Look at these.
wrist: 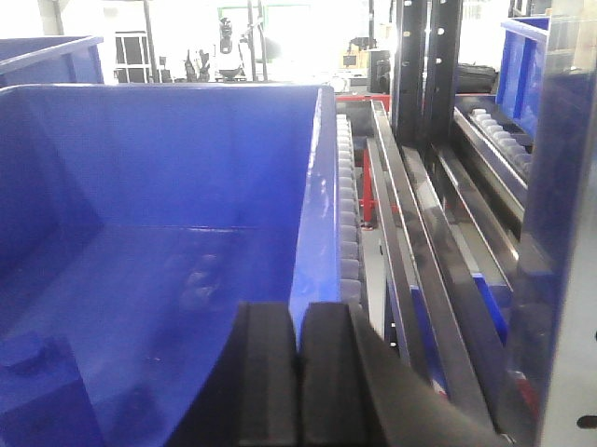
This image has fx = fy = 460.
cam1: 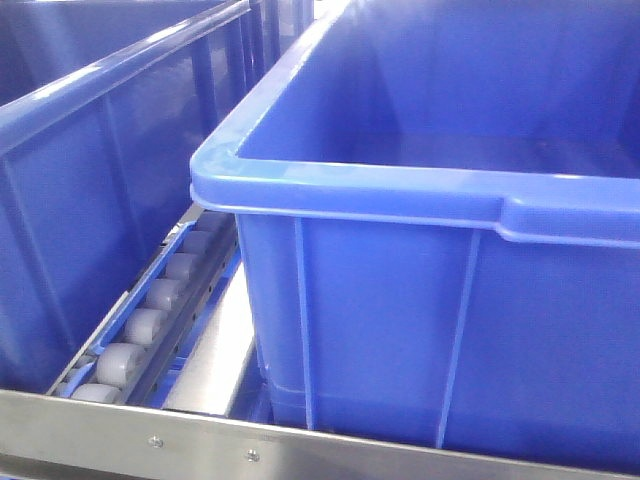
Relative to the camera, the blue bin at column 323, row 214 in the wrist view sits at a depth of 23.0 cm.
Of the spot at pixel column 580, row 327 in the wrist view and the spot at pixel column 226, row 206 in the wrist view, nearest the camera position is the spot at pixel column 580, row 327 in the wrist view.
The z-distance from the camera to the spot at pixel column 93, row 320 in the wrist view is 40.9 cm.
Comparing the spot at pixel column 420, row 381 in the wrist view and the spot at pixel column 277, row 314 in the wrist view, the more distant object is the spot at pixel column 277, row 314 in the wrist view.
